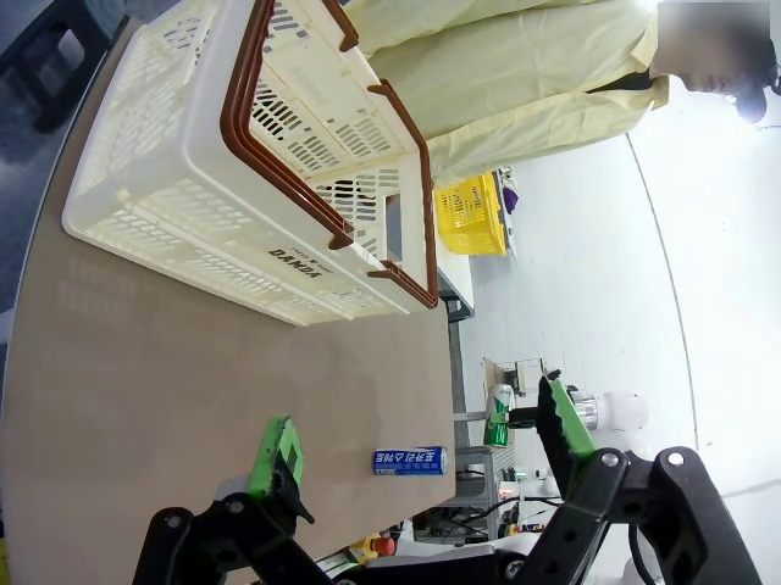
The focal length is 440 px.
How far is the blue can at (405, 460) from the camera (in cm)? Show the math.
Real size ~ 13.4 cm
Edges: (372, 460), (447, 460)
Size in the image = 447 - 372 = 75 px
Depth = focal length * real size / size in the image = 440 * 13.4 / 75 = 78.6 cm
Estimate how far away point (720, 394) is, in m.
3.350
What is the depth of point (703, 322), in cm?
357.6
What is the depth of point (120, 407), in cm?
33.2
